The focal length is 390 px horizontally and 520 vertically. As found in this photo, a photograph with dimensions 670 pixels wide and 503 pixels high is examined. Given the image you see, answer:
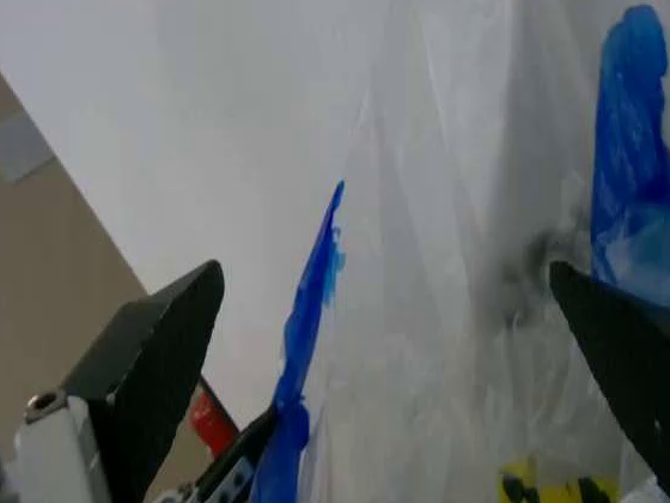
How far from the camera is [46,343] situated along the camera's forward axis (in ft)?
5.635

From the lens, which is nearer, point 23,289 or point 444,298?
point 444,298

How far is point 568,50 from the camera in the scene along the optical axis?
174 mm

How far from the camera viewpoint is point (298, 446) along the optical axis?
20.1cm

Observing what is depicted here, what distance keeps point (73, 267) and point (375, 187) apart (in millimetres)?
1999

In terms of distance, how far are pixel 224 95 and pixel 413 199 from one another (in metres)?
0.196

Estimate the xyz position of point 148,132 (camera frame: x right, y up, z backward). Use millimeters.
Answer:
(-226, 108, -480)

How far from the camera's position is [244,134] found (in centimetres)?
37.5

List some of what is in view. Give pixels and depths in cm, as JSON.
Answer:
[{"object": "bag", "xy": [468, 277], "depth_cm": 28.8}]

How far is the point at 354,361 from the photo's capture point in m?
0.427

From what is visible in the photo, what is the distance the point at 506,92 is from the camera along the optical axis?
0.217 metres

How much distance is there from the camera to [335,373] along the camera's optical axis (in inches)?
18.20

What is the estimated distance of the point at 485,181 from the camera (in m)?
0.249

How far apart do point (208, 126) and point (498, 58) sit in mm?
290

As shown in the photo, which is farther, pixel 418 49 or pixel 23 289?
pixel 23 289

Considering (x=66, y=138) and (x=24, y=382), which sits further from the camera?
(x=24, y=382)

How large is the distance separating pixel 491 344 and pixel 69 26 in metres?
0.543

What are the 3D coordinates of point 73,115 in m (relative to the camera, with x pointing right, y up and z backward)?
(-0.390, 0.152, -0.590)
